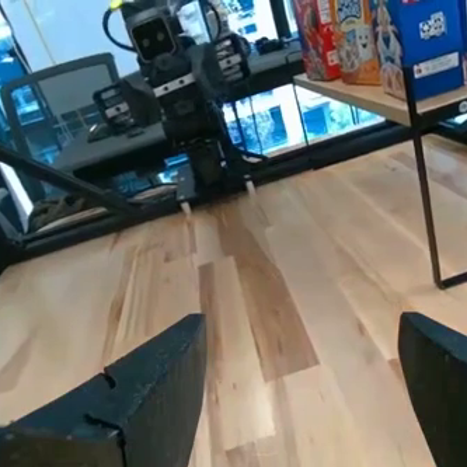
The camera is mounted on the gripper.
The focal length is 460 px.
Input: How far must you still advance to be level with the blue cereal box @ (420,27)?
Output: 254 mm
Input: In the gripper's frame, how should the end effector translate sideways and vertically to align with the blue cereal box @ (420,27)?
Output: right 96 mm, then up 92 mm
